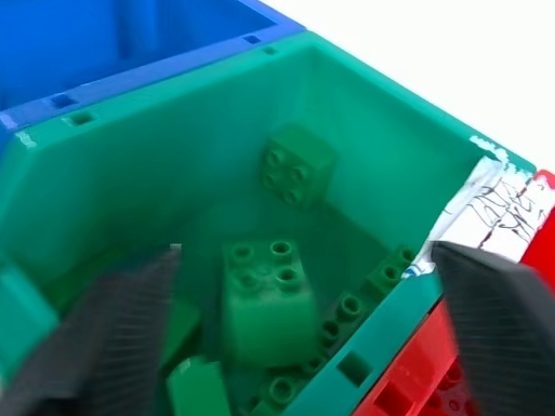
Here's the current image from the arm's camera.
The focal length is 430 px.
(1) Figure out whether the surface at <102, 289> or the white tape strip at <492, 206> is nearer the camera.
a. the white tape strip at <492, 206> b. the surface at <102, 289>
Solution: b. the surface at <102, 289>
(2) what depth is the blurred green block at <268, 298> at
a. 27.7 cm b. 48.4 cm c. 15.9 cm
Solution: c. 15.9 cm
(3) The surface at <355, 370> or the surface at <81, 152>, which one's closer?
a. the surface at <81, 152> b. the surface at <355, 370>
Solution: b. the surface at <355, 370>
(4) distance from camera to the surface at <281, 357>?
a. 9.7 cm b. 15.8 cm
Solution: b. 15.8 cm
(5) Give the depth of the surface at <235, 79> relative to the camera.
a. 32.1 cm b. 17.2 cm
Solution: b. 17.2 cm
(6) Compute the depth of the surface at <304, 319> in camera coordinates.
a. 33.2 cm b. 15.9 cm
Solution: b. 15.9 cm
